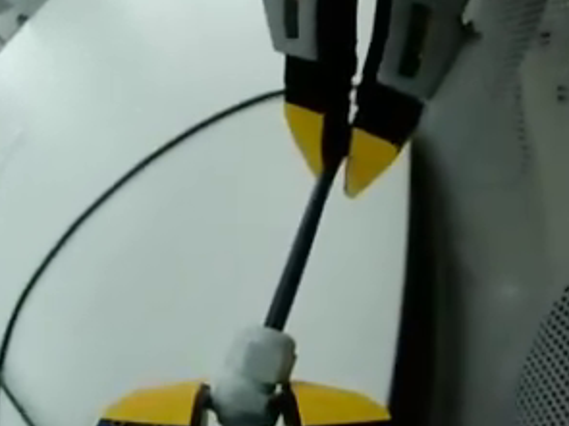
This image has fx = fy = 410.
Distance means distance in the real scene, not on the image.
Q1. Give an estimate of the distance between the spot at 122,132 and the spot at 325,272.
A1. approximately 11.8 inches

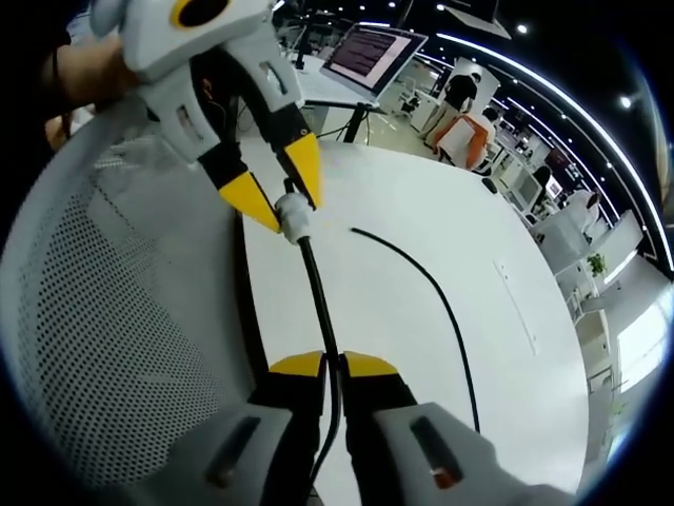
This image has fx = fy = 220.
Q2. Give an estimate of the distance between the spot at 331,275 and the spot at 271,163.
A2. approximately 11.1 inches

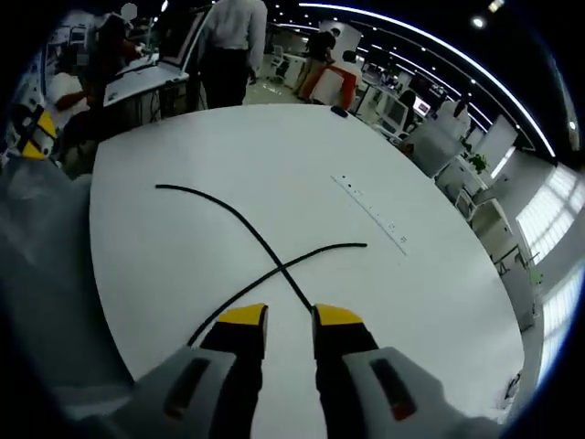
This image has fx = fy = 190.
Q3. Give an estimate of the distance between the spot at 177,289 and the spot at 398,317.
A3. approximately 15.0 inches

